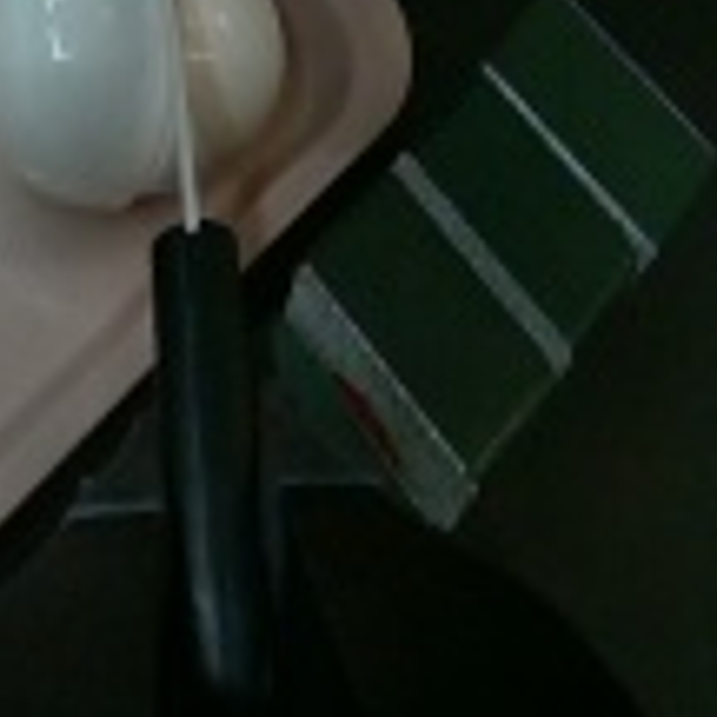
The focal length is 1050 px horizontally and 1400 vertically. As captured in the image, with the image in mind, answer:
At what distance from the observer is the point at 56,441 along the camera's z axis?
0.174m

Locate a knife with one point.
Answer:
(202, 474)

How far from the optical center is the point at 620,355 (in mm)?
215

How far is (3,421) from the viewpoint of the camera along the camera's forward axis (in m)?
0.181

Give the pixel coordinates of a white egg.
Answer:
[56, 49]

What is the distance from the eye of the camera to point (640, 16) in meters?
0.234

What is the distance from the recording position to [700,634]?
0.205m
